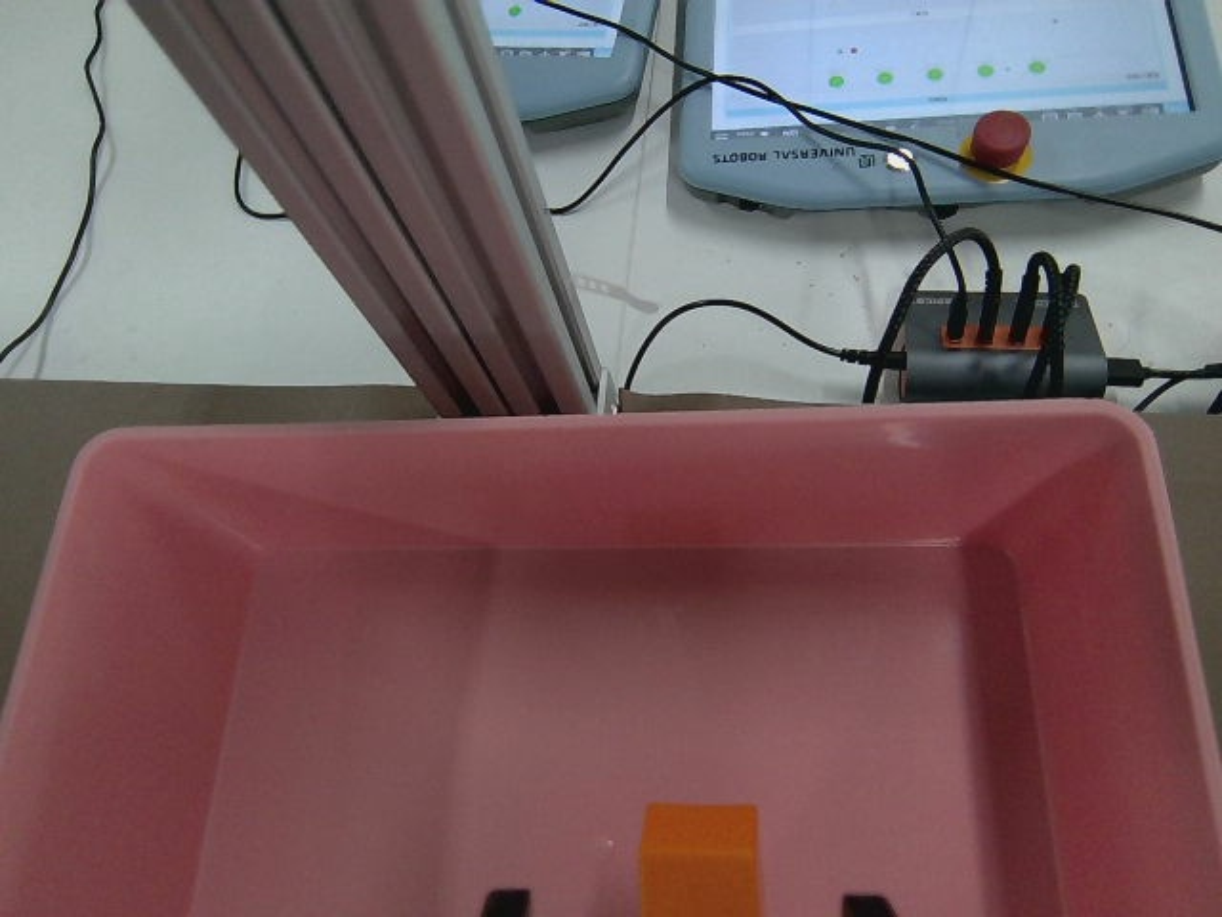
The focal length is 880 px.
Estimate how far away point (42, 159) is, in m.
0.656
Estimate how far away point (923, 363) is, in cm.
44.6
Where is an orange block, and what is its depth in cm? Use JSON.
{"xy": [697, 849], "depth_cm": 21.1}
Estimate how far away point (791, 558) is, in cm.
33.8
